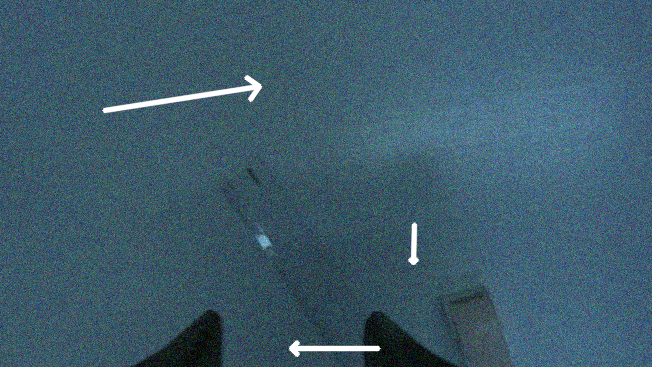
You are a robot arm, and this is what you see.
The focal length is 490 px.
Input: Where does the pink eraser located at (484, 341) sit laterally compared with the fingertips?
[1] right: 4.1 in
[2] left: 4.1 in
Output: [1]
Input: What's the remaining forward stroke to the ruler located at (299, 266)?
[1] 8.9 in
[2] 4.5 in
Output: [2]
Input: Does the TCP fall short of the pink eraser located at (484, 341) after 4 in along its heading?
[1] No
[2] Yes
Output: [1]
